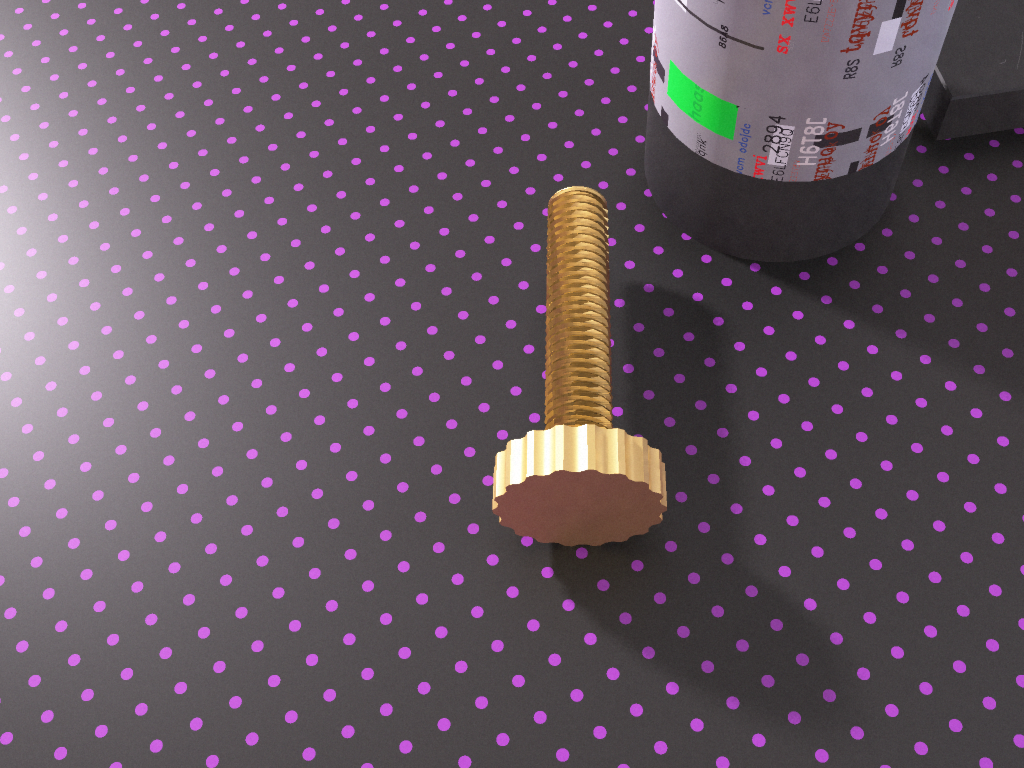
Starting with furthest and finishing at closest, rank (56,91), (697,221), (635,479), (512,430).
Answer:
(56,91) > (697,221) > (512,430) > (635,479)

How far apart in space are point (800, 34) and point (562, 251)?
9.5 centimetres

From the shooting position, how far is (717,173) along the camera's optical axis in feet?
1.206

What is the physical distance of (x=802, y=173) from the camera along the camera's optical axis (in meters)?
0.356

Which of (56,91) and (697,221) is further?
(56,91)

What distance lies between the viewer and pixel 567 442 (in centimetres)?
30.6

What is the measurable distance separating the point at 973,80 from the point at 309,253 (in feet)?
0.783

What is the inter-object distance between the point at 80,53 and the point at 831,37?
11.92 inches

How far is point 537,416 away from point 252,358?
9.7 cm

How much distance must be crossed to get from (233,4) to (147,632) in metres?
0.268

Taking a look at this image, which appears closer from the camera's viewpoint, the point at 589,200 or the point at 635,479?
the point at 635,479

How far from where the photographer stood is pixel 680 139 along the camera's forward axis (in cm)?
37.0

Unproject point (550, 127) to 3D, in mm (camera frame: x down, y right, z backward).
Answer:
(-95, 14, -431)

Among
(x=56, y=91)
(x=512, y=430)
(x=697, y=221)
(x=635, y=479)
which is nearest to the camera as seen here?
(x=635, y=479)

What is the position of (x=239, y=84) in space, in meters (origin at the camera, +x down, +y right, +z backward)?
(-0.116, -0.106, -0.451)

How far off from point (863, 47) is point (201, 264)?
0.745ft

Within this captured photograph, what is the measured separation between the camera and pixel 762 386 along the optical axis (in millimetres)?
367

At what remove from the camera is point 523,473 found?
0.308 m

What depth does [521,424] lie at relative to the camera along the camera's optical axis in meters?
0.364

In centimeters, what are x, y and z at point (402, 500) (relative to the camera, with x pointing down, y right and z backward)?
(3.5, -3.3, -35.2)

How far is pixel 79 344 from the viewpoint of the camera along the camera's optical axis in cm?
38.9

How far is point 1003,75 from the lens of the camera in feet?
1.330
